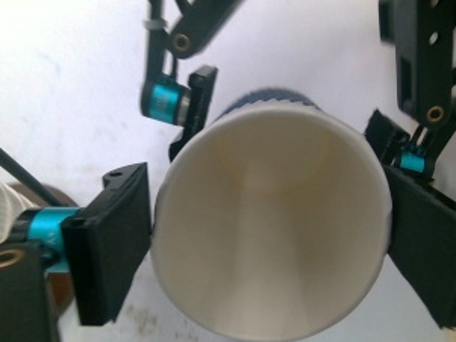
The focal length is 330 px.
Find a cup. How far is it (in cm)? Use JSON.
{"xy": [274, 202], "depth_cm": 15.0}
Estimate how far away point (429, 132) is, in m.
0.119
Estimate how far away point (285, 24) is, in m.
0.310
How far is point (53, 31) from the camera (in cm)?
32.1
